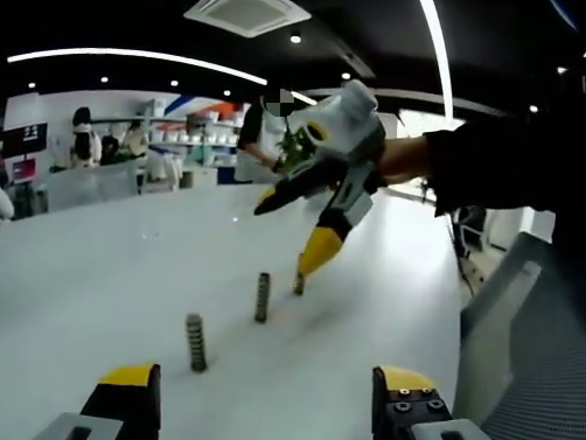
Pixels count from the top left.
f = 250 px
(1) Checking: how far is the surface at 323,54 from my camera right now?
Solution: 3.443 m
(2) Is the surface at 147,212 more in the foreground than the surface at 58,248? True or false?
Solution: False
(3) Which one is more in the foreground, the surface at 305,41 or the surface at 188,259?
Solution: The surface at 188,259
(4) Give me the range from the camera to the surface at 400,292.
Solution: 0.362 m
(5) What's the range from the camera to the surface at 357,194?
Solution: 0.235 m
